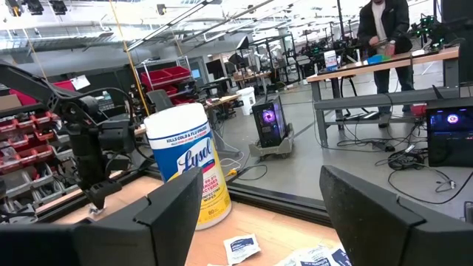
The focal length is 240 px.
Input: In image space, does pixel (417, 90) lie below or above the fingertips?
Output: above
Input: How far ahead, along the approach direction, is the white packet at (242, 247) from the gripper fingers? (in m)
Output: 0.187
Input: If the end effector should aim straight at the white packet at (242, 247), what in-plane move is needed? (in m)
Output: 0.003 to the left; 0.236 down
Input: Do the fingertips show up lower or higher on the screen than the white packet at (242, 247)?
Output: higher
